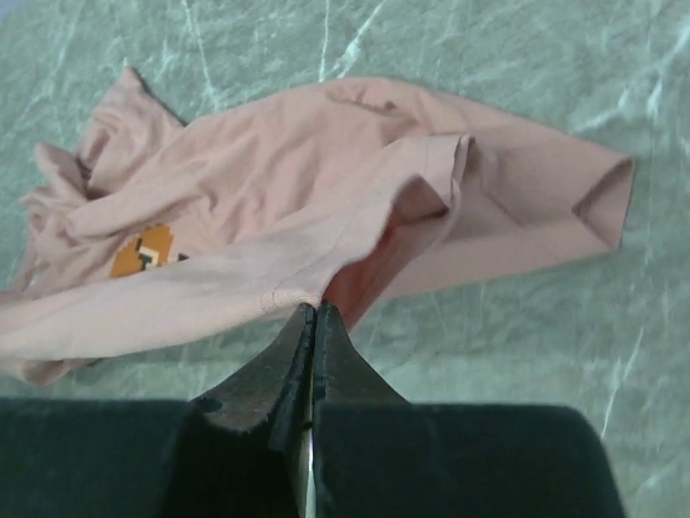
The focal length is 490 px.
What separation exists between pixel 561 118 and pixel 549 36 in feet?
0.188

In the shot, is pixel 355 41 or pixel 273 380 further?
pixel 355 41

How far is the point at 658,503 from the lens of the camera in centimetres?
26.8

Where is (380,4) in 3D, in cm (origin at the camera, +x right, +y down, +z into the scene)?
(2.8, -20.0, 38.1)

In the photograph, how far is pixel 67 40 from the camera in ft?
1.928

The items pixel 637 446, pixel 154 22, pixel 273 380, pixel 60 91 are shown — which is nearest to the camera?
pixel 273 380

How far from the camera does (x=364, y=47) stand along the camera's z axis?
0.384 m

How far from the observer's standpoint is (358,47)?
1.269ft

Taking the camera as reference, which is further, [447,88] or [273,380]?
[447,88]

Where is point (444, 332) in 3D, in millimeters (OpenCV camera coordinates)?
(68, 50, 333)

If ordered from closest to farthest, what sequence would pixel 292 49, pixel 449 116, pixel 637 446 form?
pixel 637 446, pixel 449 116, pixel 292 49

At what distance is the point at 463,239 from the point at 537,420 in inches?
11.58

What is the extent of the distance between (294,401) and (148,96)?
502 mm

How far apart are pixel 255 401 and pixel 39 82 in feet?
2.292

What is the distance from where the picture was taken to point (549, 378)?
0.300 metres

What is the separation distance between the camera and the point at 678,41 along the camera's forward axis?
284 millimetres

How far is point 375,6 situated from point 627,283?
27.4 centimetres

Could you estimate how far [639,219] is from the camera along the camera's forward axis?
11.20 inches

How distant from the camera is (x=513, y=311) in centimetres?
31.3

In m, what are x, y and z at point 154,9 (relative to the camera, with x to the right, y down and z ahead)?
(-0.205, -0.268, 0.513)

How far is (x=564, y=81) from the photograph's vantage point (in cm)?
31.1

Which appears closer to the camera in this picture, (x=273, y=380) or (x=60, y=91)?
(x=273, y=380)

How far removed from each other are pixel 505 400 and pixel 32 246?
0.552 m
